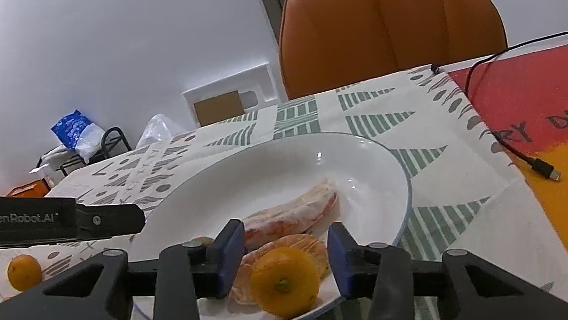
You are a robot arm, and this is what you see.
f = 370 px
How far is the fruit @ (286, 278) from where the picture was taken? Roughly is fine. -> 7 inches.
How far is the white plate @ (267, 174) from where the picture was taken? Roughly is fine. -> 13 inches.
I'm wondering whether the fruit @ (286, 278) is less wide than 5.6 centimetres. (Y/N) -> Y.
